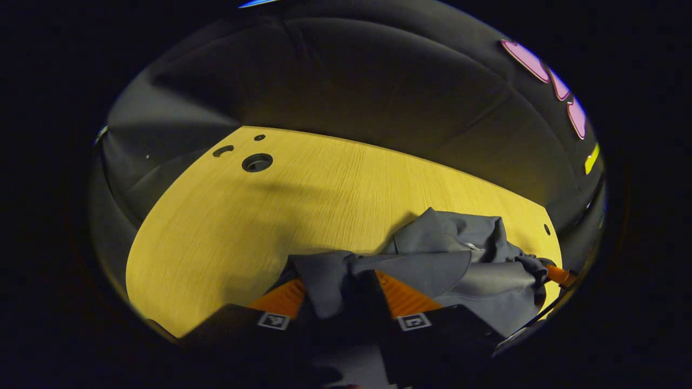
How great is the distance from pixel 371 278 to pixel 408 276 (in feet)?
0.135

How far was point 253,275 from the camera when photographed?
150 millimetres

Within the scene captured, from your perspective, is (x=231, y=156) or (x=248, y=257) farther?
(x=231, y=156)

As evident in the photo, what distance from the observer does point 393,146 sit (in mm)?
317

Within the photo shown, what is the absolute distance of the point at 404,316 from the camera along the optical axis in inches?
2.49

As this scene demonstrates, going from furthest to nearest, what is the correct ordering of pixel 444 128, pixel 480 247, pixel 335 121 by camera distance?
pixel 335 121 → pixel 444 128 → pixel 480 247

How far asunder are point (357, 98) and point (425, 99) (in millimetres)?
106

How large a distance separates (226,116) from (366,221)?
0.412 meters

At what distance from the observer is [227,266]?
148 mm

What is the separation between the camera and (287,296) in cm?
8.8

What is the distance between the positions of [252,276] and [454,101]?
371 millimetres

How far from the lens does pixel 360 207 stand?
235mm

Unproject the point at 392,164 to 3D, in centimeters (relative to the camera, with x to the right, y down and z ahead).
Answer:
(8.8, -7.4, 31.3)

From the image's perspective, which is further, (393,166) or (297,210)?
(393,166)

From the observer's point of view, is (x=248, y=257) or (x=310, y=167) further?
(x=310, y=167)

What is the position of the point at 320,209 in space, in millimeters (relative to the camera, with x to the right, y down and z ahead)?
(-32, 16, 224)

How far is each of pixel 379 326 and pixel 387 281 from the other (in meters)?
0.054

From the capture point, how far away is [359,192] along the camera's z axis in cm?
25.4

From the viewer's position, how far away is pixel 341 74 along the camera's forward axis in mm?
190

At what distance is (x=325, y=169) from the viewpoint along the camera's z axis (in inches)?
10.89

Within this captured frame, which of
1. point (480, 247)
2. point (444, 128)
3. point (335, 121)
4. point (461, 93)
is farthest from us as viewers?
point (335, 121)

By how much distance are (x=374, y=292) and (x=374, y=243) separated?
0.347 feet

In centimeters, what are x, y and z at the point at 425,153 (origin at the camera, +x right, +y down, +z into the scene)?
(16.0, -10.3, 31.0)
